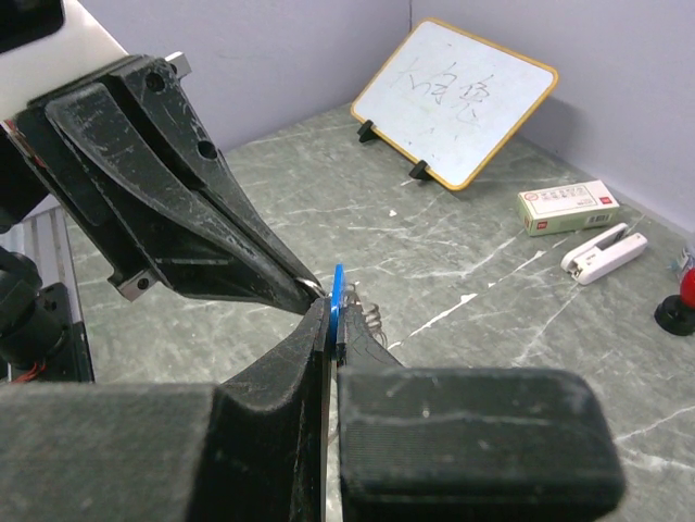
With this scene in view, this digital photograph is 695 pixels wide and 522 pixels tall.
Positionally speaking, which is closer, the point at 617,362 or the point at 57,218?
the point at 617,362

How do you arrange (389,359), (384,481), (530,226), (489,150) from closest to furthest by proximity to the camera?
(384,481)
(389,359)
(530,226)
(489,150)

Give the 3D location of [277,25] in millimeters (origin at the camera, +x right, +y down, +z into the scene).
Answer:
(-133, -394, 719)

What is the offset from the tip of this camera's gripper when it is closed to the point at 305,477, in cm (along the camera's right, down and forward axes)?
(-0.4, 1.6, -8.6)

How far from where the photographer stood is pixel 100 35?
7.12 inches

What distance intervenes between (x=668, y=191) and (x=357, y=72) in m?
0.58

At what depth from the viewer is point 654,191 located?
586mm

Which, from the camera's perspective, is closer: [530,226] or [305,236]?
[530,226]

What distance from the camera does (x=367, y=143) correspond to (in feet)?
2.47

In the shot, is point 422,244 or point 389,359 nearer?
point 389,359

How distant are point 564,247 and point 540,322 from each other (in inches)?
4.99

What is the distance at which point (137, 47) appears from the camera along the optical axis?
0.63 m

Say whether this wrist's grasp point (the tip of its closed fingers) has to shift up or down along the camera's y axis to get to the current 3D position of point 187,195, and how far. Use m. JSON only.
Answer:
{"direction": "up", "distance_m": 0.043}

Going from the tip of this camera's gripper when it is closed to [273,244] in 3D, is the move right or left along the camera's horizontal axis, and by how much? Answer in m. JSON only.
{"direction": "left", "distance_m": 0.032}

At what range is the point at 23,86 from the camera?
0.17 metres

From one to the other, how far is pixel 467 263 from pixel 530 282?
0.258 ft

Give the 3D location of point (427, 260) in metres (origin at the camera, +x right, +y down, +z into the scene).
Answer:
(0.094, 0.003, 0.559)

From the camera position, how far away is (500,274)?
0.53m

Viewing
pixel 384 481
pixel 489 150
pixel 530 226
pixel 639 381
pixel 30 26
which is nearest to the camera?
pixel 384 481

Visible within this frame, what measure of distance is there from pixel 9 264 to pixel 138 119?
0.38 m

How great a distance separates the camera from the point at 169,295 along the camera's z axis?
56.3cm

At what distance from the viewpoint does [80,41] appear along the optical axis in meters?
0.18

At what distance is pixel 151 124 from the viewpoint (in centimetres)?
17.4

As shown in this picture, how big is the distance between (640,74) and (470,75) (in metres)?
0.22

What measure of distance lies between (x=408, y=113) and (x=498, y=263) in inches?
11.95

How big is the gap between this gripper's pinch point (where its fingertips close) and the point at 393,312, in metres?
0.37

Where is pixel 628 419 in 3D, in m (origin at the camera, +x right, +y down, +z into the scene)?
(0.260, 0.153, 0.402)
